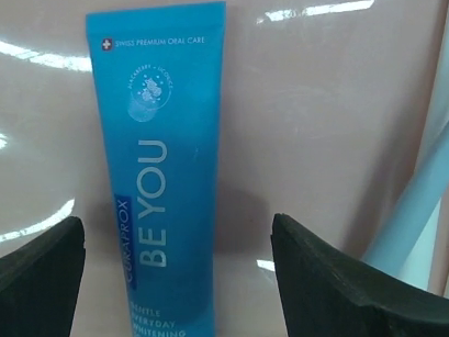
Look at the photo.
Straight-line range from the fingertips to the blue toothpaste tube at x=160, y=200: 20 mm.
